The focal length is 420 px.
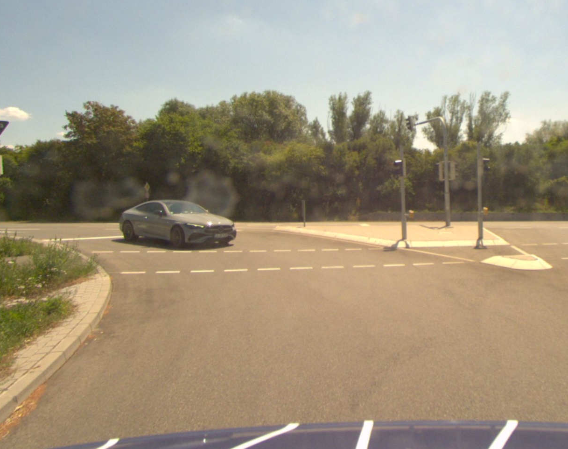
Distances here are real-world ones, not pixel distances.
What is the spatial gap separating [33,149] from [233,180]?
17808 mm

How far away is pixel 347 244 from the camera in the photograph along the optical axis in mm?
15030

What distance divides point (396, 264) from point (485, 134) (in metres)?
42.5

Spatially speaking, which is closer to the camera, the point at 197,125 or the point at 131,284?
the point at 131,284

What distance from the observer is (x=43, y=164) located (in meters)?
43.3

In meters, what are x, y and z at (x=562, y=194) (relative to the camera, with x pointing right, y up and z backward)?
(27.56, 2.89, -37.46)

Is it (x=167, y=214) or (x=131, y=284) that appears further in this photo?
(x=167, y=214)

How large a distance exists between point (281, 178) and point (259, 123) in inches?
622

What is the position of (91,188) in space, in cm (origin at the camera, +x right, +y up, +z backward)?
(-1754, 353, -4497)

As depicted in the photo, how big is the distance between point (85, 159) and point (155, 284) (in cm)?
3354

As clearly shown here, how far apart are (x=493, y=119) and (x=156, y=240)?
43.1 meters

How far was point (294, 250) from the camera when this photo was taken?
44.6 ft

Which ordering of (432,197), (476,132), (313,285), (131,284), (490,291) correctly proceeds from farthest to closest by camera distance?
(476,132), (432,197), (131,284), (313,285), (490,291)

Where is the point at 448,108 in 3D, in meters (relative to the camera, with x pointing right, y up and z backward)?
(20.95, 14.68, -50.45)

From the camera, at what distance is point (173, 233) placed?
45.6 feet

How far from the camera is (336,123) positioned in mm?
51708

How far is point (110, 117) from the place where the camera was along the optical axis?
138ft

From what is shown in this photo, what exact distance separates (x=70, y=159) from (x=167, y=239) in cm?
2952

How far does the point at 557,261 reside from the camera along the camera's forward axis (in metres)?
9.38

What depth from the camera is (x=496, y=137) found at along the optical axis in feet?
161

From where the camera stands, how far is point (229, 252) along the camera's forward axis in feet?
44.7

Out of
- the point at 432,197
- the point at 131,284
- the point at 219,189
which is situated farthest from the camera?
the point at 219,189
